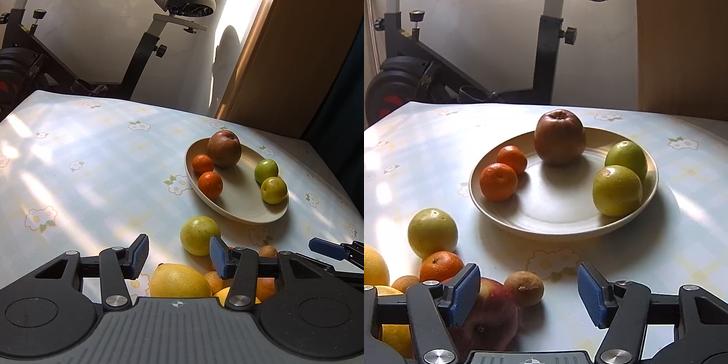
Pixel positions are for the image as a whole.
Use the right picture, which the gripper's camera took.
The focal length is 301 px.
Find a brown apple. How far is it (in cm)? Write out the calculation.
Pixel: (560, 136)
Endpoints: (560, 109), (560, 165)
Span in pixels = 165 - 109 = 56 px
Real span ≈ 6.5 cm
Distance = focal length * real span / span in pixels = 301 * 6.5 / 56 = 34.9 cm
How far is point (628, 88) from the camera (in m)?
1.01
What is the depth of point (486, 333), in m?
0.16
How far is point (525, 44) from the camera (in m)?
1.08
